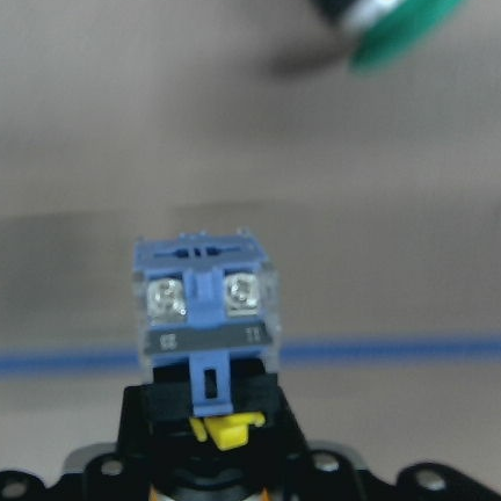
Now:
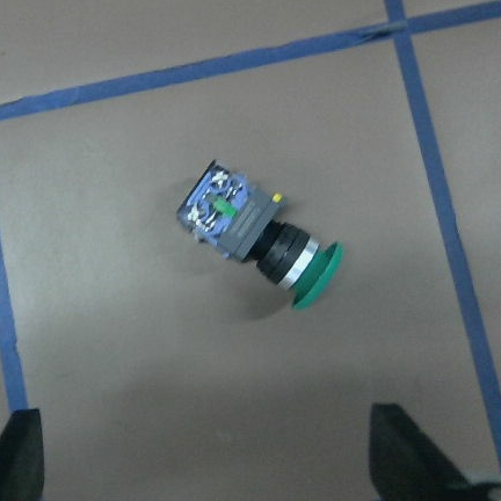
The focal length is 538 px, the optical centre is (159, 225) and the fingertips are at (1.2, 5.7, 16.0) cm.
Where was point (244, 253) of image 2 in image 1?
out of view
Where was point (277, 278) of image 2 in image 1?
[337, 10]
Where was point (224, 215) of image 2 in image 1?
out of view
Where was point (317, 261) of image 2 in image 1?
out of view
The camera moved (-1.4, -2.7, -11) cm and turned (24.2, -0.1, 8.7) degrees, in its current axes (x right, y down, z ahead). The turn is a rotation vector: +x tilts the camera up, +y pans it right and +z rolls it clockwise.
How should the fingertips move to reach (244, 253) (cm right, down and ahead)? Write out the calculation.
Match in image 1: out of view, so can't triangulate
Estimated depth: about 25.3 cm
Right of the camera = (x - centre x) * depth / focal length = (244 - 159) * 25.3 / 538 = 4.0 cm
Down from the camera = (y - centre y) * depth / focal length = (253 - 225) * 25.3 / 538 = 1.3 cm
Offset = (right, down, depth) - fingertips = (4.0, 1.3, 25.3) - (1.2, 5.7, 16.0) = (2.8, -4.4, 9.3) cm
Between the fingers? no
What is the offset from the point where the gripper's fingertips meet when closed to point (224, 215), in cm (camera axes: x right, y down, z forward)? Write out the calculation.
Match in image 1: out of view, so can't triangulate
Estimated depth: about 25.7 cm
Right of the camera = (x - centre x) * depth / focal length = (224 - 159) * 25.7 / 538 = 3.1 cm
Down from the camera = (y - centre y) * depth / focal length = (215 - 225) * 25.7 / 538 = -0.5 cm
Offset = (right, down, depth) - fingertips = (3.1, -0.5, 25.7) - (1.2, 5.7, 16.0) = (1.9, -6.2, 9.7) cm
Between the fingers? no
